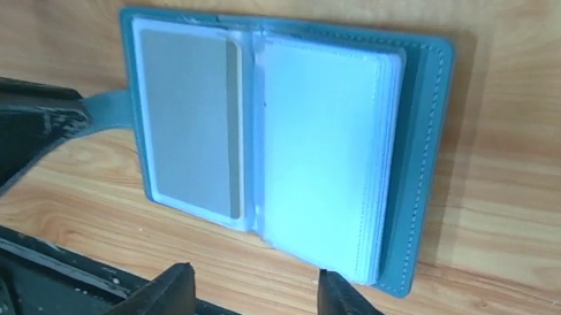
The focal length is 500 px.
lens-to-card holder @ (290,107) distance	19.6 cm
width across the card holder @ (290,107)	9.7 cm
